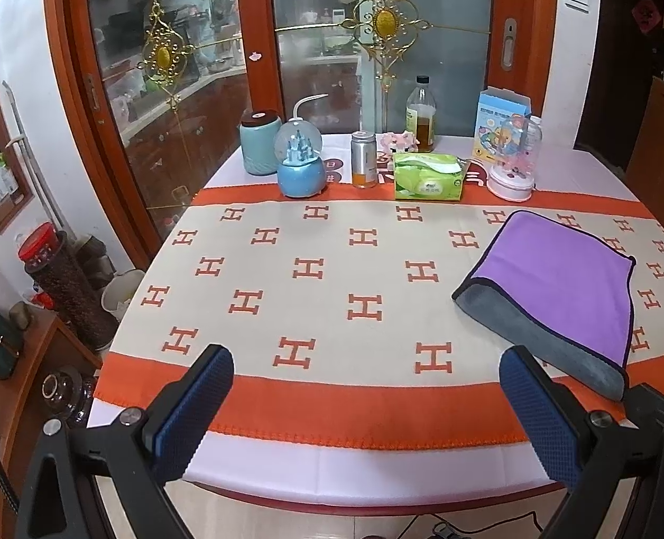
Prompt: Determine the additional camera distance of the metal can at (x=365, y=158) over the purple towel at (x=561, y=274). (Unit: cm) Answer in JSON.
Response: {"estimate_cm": 19.1}

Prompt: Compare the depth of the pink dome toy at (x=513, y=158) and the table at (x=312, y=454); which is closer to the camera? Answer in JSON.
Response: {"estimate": "table"}

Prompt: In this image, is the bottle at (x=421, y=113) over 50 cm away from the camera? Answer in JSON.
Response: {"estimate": true}

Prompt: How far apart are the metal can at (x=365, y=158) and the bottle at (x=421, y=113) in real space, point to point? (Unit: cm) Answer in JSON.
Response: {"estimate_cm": 22.7}

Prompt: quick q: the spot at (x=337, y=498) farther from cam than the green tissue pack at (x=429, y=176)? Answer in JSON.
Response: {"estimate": false}

